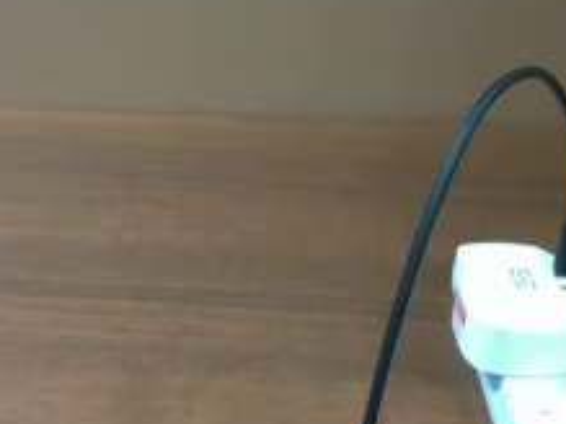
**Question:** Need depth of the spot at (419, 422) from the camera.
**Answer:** roughly 36.8 cm

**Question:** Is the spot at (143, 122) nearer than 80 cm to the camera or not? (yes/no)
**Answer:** yes

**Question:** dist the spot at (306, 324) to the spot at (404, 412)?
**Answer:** roughly 7.1 cm

